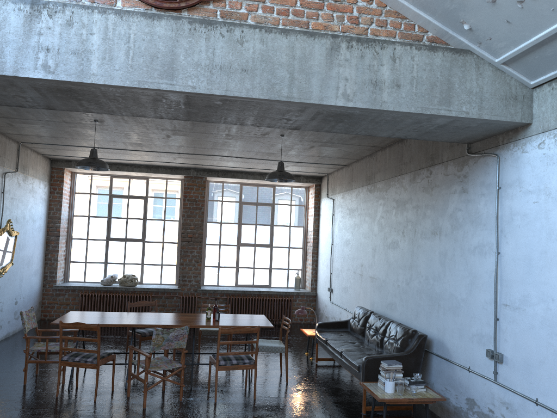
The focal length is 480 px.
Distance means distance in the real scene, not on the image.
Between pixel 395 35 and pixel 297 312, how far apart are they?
225 inches

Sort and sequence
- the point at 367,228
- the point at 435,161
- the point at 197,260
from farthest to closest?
the point at 197,260 > the point at 367,228 > the point at 435,161

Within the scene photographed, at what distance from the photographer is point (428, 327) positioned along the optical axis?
260 inches

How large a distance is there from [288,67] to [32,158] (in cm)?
820

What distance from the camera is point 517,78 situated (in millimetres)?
4717

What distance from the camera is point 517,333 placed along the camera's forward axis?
4800 millimetres

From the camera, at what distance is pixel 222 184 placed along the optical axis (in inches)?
524

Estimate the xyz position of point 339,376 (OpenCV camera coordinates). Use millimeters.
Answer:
(983, 2720, 7818)

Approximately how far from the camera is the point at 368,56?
4.49m

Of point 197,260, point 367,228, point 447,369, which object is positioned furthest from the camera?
point 197,260

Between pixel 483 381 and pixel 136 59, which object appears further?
pixel 483 381

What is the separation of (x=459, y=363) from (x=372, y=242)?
3354 millimetres

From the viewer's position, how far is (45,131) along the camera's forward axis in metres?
8.50

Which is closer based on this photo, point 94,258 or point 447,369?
point 447,369

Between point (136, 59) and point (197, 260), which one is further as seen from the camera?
point (197, 260)

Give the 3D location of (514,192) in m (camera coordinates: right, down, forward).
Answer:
(2.42, -0.16, 4.96)

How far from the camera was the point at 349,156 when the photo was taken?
9.66m

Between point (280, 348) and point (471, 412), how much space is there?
9.44 feet

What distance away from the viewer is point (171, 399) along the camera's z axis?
6.41 metres

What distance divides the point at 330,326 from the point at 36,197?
23.6ft

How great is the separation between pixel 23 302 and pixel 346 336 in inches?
278

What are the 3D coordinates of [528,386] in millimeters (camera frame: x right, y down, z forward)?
(2382, 1687, 4597)

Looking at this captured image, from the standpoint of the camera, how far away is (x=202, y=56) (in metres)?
4.23
